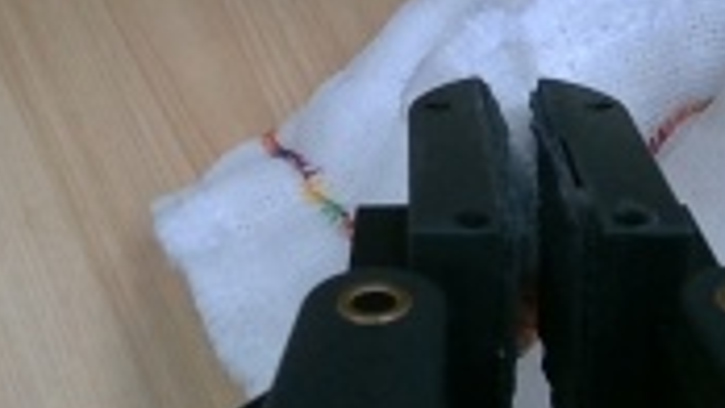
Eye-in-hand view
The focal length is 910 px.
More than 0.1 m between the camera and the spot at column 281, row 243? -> yes
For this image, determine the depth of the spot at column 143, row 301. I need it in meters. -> 0.185 m
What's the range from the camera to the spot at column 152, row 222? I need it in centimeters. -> 19.3 cm
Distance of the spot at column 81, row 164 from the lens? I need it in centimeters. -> 19.8 cm
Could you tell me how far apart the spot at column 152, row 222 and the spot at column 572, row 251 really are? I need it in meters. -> 0.131 m
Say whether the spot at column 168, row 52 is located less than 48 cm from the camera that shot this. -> yes
